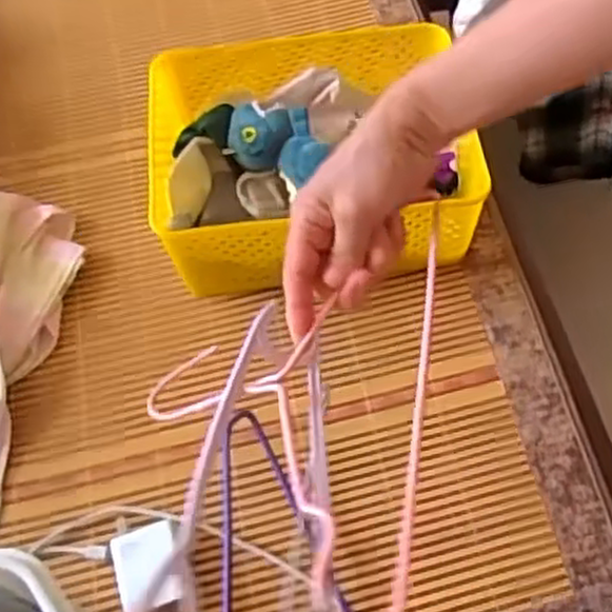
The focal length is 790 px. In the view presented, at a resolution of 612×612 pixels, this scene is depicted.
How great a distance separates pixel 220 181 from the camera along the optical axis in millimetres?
730

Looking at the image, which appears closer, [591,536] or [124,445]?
[591,536]

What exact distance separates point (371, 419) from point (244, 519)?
0.13 meters

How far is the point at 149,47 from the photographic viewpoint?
0.86 metres

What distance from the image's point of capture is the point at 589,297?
1357mm

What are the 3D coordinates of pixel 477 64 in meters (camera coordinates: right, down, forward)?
(0.092, -0.129, 0.403)

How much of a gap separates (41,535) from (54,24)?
56.1 centimetres

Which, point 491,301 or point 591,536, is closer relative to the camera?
point 591,536

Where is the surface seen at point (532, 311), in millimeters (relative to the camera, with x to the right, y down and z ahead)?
(203, 3, 695)

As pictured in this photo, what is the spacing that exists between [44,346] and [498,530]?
40.9cm

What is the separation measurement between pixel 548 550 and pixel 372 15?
578 millimetres

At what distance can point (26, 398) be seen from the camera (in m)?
0.70

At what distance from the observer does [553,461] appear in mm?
640

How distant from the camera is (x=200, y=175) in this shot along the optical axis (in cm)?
71.1

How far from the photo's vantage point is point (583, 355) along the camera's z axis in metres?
1.34

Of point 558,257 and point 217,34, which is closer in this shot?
point 217,34

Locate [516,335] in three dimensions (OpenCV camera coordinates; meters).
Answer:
(0.186, 0.024, 0.687)

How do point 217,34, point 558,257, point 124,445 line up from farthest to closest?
point 558,257 → point 217,34 → point 124,445

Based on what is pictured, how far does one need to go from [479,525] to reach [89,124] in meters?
0.54

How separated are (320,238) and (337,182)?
0.04 meters

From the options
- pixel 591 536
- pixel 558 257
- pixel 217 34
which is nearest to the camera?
pixel 591 536

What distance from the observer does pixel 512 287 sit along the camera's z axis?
704mm

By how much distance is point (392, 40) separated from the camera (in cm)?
71.2
